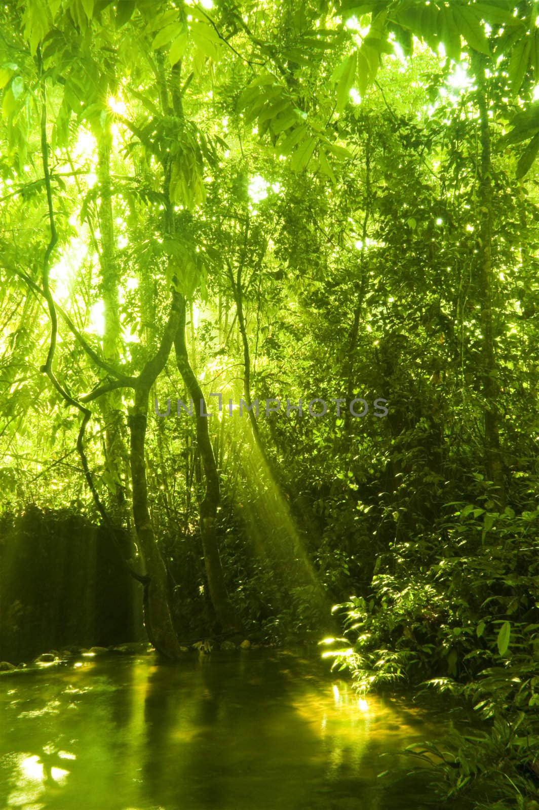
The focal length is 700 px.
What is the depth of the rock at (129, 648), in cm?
713.7
